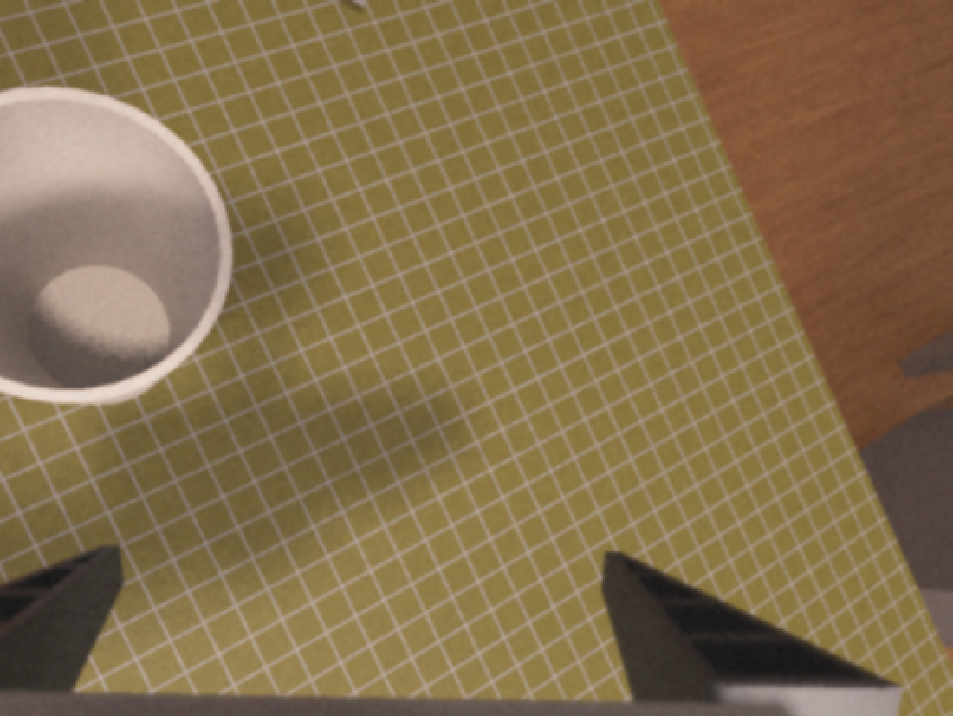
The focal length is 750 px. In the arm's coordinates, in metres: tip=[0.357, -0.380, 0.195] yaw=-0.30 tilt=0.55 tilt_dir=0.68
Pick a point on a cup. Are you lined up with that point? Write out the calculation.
Cup: at (56, 245)
Spot straight below the gripper: (253, 528)
Error right in the picture ≈ -0.075 m
Error up in the picture ≈ 0.099 m
Picture right, in the arm's axes = (cos(yaw), sin(yaw)) = (cos(-0.30), sin(-0.30)) = (0.955, -0.296)
Picture up, in the arm's axes = (-sin(yaw), cos(yaw)) = (0.296, 0.955)
Move = error right × picture right + error up × picture up = -0.075 × (0.955, -0.296) + 0.099 × (0.296, 0.955) = (-0.042, 0.117) m
New position = tip + move = (0.357, -0.380) + (-0.042, 0.117) = (0.315, -0.263) m
Length of the move = √((-0.042)² + 0.117²) = 0.124 m
Lined up (within 0.02 m)? 0.124 ≥ 0.02, so no
